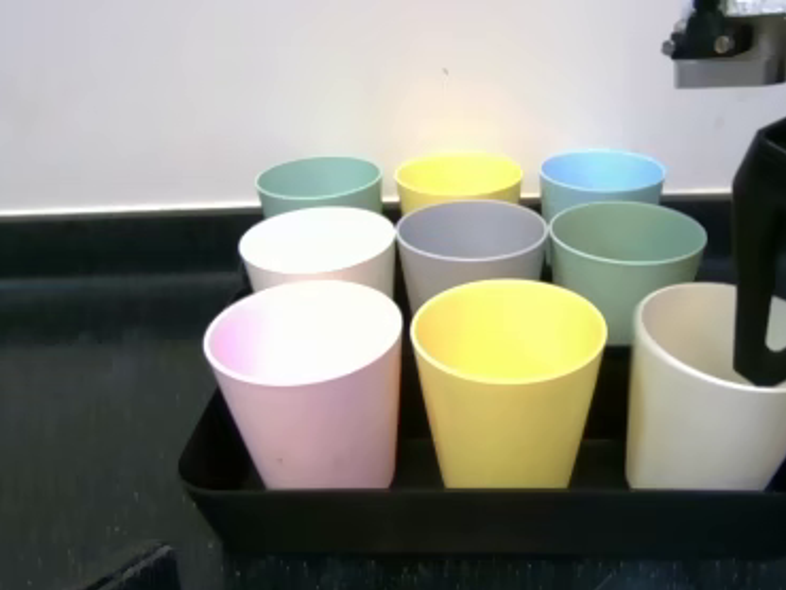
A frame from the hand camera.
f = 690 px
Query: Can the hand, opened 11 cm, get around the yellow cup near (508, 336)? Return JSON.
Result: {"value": true}
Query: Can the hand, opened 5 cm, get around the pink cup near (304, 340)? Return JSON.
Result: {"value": false}
